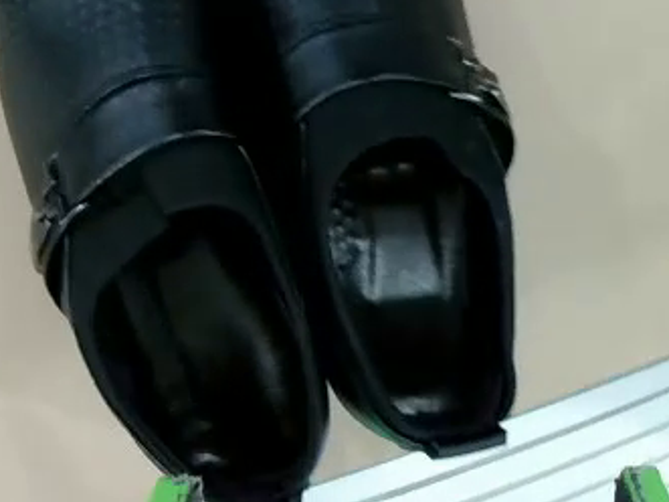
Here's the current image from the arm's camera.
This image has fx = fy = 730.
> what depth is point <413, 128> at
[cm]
about 19.7 cm
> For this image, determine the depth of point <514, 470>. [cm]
about 50.5 cm
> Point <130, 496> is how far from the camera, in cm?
about 30.8 cm
